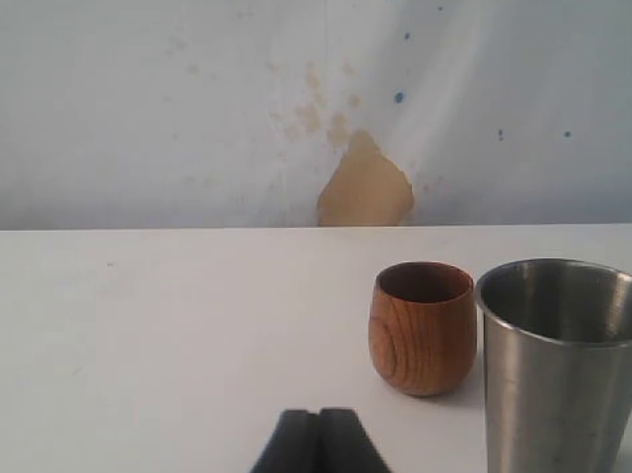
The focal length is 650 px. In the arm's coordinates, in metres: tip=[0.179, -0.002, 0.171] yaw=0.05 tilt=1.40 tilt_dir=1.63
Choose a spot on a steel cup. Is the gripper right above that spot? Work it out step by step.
Steel cup: at (569, 380)
Spot straight below the gripper: below the picture
Offset right in the picture: about 0.113 m
Offset up in the picture: about 0.144 m
Picture right, in the arm's axes = (cos(yaw), sin(yaw)) = (cos(0.05), sin(0.05)) = (0.999, 0.050)
Picture up, in the arm's axes = (-sin(yaw), cos(yaw)) = (-0.050, 0.999)
Move = offset right * picture right + offset up * picture up = 0.113 * (0.999, 0.050) + 0.144 * (-0.050, 0.999) = (0.106, 0.150) m
Goal = tip + move = (0.179, -0.002) + (0.106, 0.150) = (0.285, 0.148) m
Distance to move = sqrt(0.106^2 + 0.150^2) = 0.184 m
Lined up (within 0.02 m)? 0.184 >= 0.02, so no
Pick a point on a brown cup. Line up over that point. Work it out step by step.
Brown cup: at (421, 327)
Spot straight below the gripper: below the picture
Offset right in the picture: about 0.066 m
Offset up in the picture: about 0.247 m
Picture right, in the arm's axes = (cos(yaw), sin(yaw)) = (cos(0.05), sin(0.05)) = (0.999, 0.050)
Picture up, in the arm's axes = (-sin(yaw), cos(yaw)) = (-0.050, 0.999)
Move = offset right * picture right + offset up * picture up = 0.066 * (0.999, 0.050) + 0.247 * (-0.050, 0.999) = (0.054, 0.250) m
Goal = tip + move = (0.179, -0.002) + (0.054, 0.250) = (0.233, 0.248) m
Distance to move = sqrt(0.054^2 + 0.250^2) = 0.256 m
Already lined up (within 0.02 m)? 0.256 >= 0.02, so no
